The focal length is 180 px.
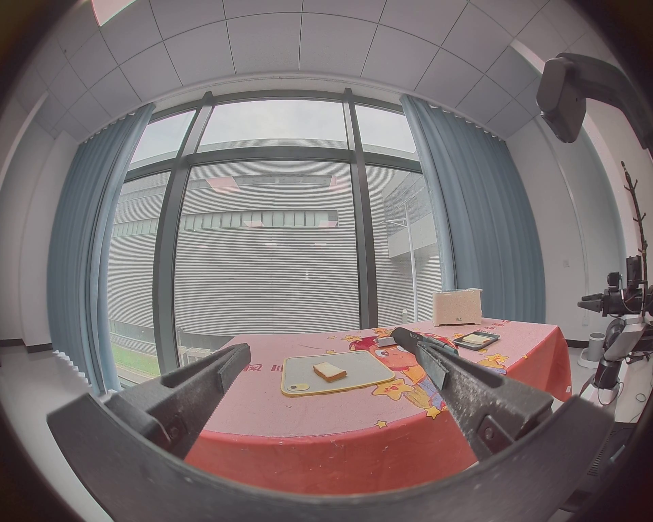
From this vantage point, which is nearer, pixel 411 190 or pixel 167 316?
pixel 167 316

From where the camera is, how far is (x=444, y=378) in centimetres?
6.2

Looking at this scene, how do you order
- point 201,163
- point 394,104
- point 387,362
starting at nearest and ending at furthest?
1. point 387,362
2. point 201,163
3. point 394,104

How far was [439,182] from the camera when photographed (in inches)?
47.53

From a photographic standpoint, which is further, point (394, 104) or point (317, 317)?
point (394, 104)

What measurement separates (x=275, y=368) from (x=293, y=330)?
74.5 cm

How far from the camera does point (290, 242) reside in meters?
1.21

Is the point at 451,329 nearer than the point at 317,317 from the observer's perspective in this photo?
Yes

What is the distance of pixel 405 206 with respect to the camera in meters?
1.34

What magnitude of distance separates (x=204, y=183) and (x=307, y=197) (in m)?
0.85

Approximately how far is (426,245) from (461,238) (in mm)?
282

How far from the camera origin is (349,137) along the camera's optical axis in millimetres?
1361

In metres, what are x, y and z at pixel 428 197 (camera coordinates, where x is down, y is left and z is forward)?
(-0.553, -0.886, 1.375)

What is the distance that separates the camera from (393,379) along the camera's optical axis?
1.128 feet

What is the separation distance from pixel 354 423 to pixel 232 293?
44.81 inches

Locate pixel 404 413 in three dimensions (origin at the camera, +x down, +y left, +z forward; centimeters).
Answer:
(25.2, -13.0, 22.3)

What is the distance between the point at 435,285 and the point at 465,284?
0.862 feet

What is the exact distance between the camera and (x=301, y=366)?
434 mm

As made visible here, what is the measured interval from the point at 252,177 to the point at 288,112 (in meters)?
0.80

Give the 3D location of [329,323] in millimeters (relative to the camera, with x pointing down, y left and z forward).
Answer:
(421, -17, 1183)

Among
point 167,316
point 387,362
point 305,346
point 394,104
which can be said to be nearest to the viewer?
point 387,362

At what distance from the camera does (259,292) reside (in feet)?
3.77

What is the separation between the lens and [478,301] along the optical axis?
0.65 metres
